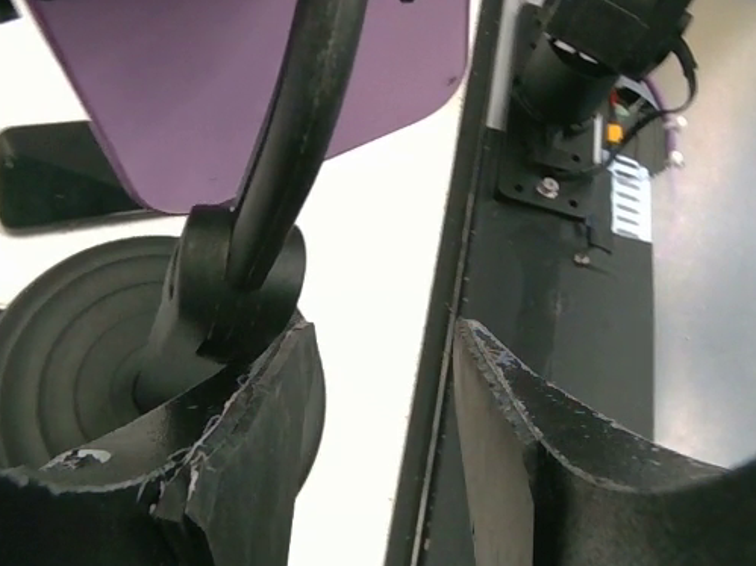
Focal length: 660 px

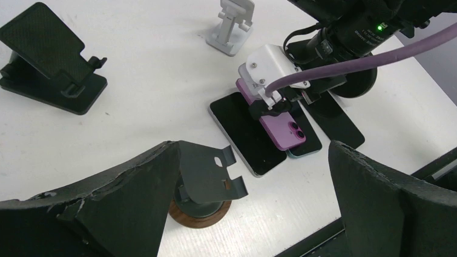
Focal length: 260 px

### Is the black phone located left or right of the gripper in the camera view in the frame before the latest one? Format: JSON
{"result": "left"}

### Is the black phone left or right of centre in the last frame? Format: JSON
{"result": "right"}

